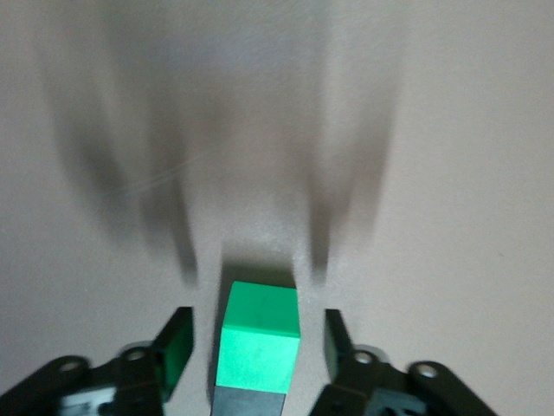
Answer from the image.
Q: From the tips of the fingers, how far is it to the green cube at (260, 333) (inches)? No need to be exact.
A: roughly 1 inch
